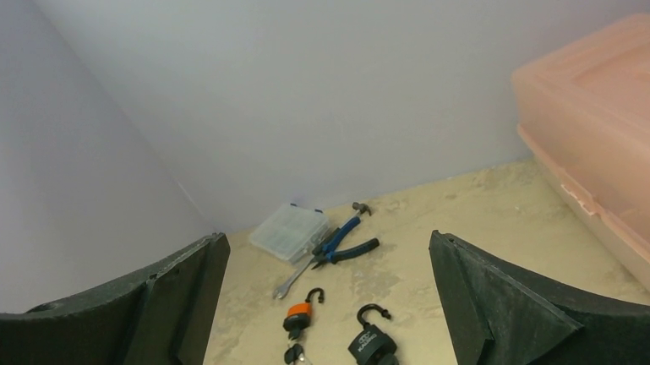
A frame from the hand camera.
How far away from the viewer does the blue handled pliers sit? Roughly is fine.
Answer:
Around 0.76 meters
